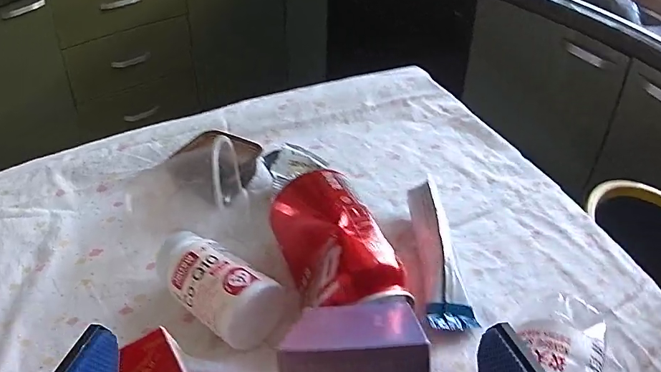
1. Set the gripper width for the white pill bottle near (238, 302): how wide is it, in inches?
~1.7 in
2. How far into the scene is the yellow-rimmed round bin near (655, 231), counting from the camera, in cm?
~45.5 cm
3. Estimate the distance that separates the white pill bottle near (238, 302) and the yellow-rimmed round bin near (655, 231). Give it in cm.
~57.7 cm
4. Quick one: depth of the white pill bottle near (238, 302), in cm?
~23.8 cm
